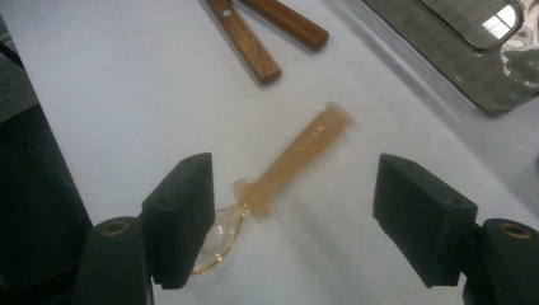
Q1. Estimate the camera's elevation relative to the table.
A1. 169 mm

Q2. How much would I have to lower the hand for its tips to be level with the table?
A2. 59 mm

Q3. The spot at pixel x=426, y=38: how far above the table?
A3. 16 mm

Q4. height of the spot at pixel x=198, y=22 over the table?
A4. 0 mm

